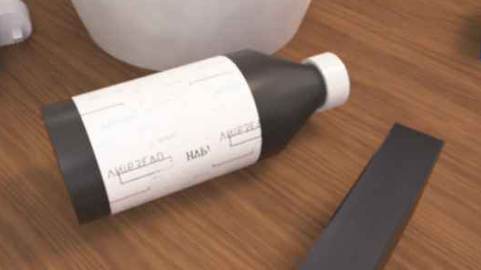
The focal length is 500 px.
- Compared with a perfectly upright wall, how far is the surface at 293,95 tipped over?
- About 35°.
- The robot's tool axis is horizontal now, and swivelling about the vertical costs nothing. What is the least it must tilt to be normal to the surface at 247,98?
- About 51°.
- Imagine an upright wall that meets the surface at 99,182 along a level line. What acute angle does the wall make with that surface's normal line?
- About 69°.
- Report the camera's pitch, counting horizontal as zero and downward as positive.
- About 43°.
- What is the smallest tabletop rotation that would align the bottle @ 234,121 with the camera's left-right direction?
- About 28°.
